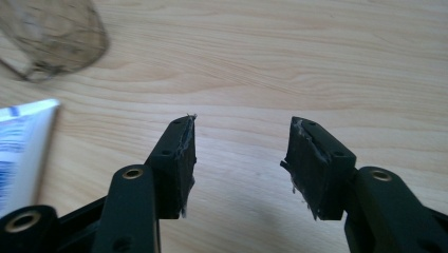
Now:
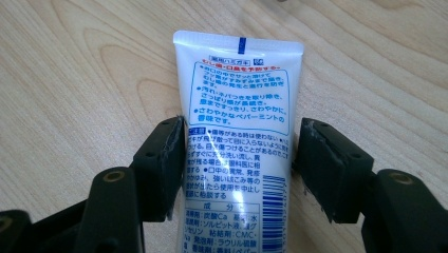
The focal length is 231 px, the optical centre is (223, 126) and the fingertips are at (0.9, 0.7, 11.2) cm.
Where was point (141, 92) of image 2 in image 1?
out of view
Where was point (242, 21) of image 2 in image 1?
[13, 97]
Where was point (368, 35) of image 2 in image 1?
[104, 83]
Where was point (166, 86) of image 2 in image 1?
out of view
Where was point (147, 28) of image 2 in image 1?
out of view
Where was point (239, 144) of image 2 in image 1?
out of view
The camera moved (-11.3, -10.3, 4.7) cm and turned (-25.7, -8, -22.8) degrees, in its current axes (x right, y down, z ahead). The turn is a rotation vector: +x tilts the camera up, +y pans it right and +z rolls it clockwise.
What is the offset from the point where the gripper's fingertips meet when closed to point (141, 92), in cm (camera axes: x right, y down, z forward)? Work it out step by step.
Match in image 1: out of view, so can't triangulate
Depth by eye ≈ 11.7 cm
Right of the camera = (x − centre x) × depth ÷ focal length = (141 − 223) × 11.7 ÷ 231 = -4.2 cm
Down from the camera = (y − centre y) × depth ÷ focal length = (92 − 126) × 11.7 ÷ 231 = -1.7 cm
Offset = (right, down, depth) − fingertips = (-4.2, -1.7, 11.7) − (0.9, 0.7, 11.2) = (-5.1, -2.4, 0.5) cm
Would the fingertips close on that exact spot? no
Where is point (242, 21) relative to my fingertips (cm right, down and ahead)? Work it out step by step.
Match in image 1: (13, 97)
Lens distortion: small
Without the rotation = (13, 97) rotated by (25.7, 8, 22.8) degrees = (73, -102)
Shift in x = 73 − 242 = -169 px
Pixels from centre = 73 − 223 = -150 px
Depth = (focal length × move right − pixels from centre × move ahead) ÷ shift = (231 × (-11.3) − (-150) × 4.7) ÷ (-169) = (-2610.3 − (-705)) ÷ (-169) = -1905.3 ÷ (-169) = 11.3 cm
Right of the camera = (x − centre x) × depth ÷ focal length = (242 − 223) × 11.3 ÷ 231 = 0.9 cm
Down from the camera = (y − centre y) × depth ÷ focal length = (21 − 126) × 11.3 ÷ 231 = -5.1 cm
Offset = (right, down, depth) − fingertips = (0.9, -5.1, 11.3) − (0.9, 0.7, 11.2) = (0.0, -5.8, 0.1) cm
Would the fingertips close on that exact spot? no
